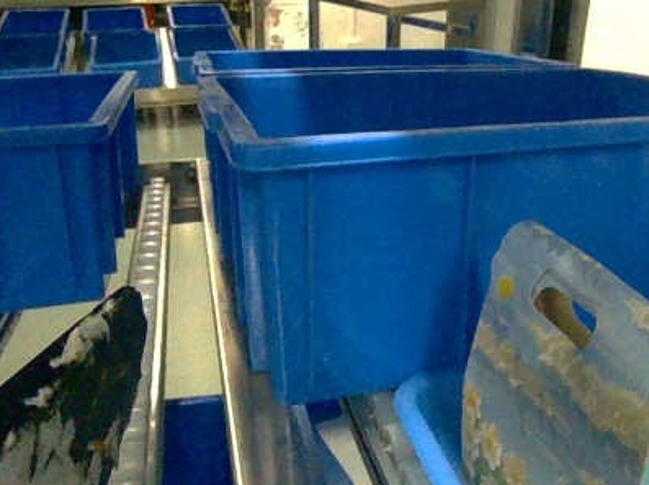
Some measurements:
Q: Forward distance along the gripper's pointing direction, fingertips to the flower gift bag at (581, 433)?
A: About 9.1 cm.
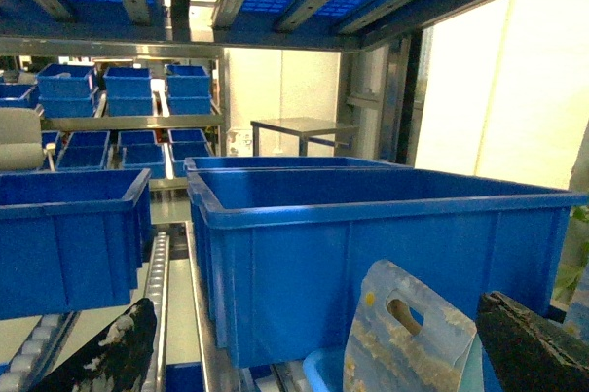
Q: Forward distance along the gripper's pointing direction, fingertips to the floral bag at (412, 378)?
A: About 9.6 cm.
